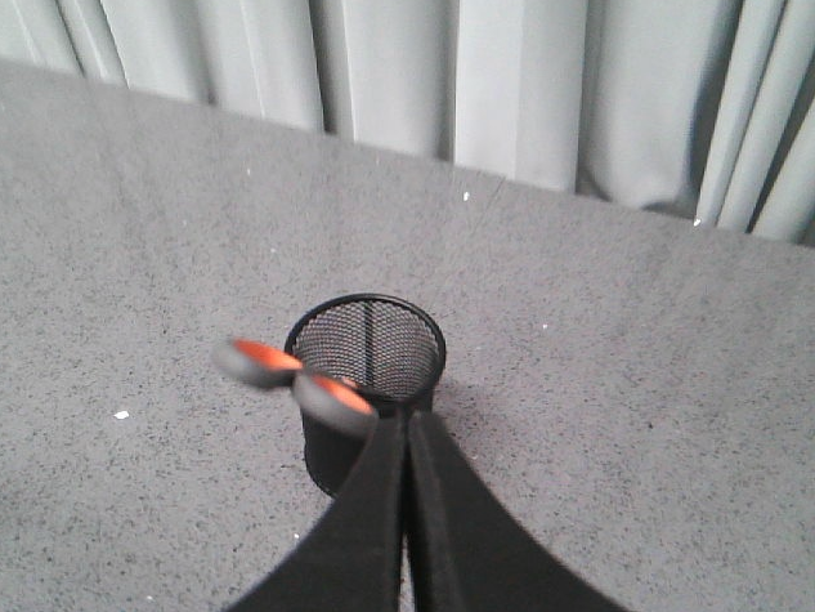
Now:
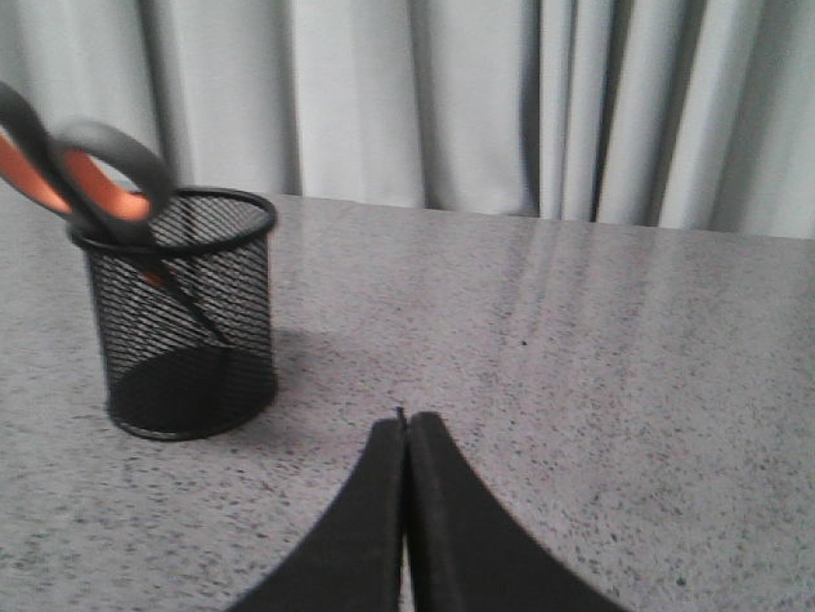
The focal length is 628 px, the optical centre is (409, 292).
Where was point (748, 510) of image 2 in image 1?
out of view
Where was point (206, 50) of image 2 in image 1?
[372, 17]
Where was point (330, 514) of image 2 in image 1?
on the gripper
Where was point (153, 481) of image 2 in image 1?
hidden
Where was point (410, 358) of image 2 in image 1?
[543, 430]
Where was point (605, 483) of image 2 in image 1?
out of view
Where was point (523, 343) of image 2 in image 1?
[649, 423]
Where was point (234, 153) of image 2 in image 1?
[391, 116]
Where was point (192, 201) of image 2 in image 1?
[372, 304]
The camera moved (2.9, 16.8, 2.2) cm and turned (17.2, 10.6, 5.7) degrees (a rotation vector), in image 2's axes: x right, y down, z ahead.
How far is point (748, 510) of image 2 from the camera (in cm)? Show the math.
Same point in image 1: out of view, so can't triangulate
Depth ≈ 25.5 cm
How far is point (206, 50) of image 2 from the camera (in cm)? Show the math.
Same point in image 1: (372, 17)
Lens distortion: small
Without the rotation = (372, 17) rotated by (-17.2, -10.6, -5.7) degrees = (243, 227)
Disparity in y = 227 − 50 = 177 px
Pixels from centre = 227 − 292 = -65 px
Depth = (focal length × move down − pixels from centre × move ahead) ÷ disparity = (628 × 16.8 − (-65) × 2.2) ÷ 177 = (10550.4 − (-143)) ÷ 177 = 10693.4 ÷ 177 = 60.4 cm
